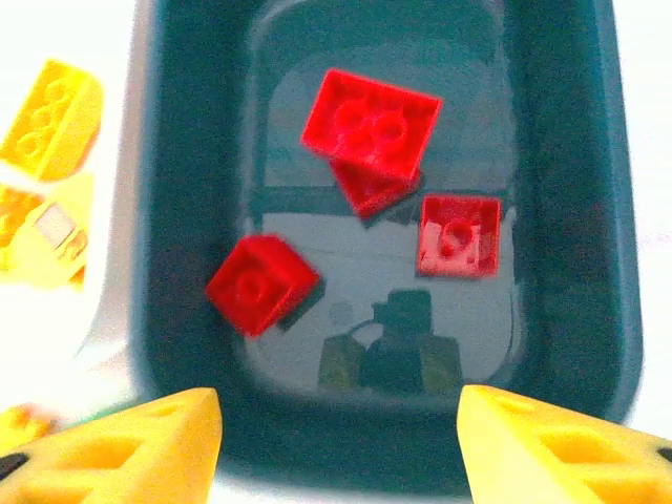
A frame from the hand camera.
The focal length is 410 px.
To slide the red lego @ (458,235) toward the centre of the photo, which side of it should I push, right or left?
Answer: Right
If the red lego @ (458,235) and the glossy red plastic brick @ (265,278) were accidentally swapped, on which side of the glossy red plastic brick @ (265,278) would the red lego @ (458,235) then be, right or left?
Answer: Left
